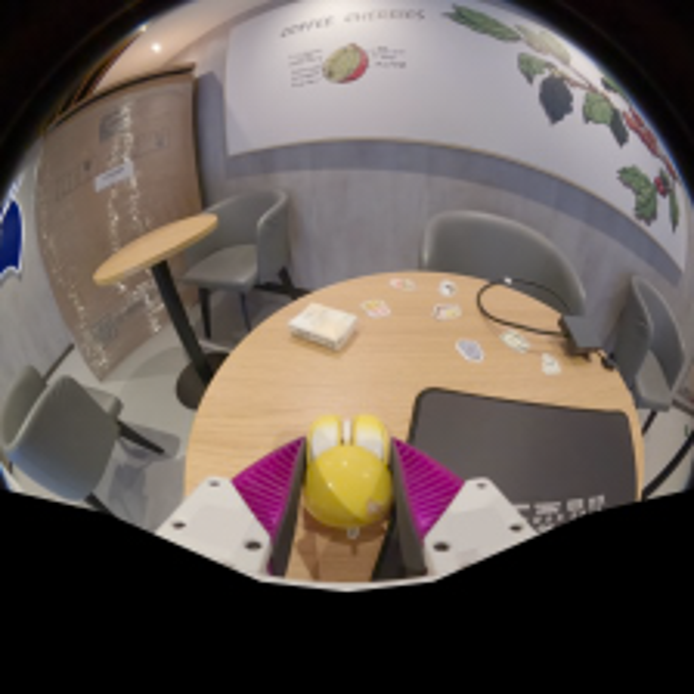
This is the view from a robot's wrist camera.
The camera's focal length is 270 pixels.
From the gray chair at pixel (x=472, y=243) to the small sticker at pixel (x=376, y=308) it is 78 centimetres.
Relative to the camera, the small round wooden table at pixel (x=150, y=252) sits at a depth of 64 centimetres.
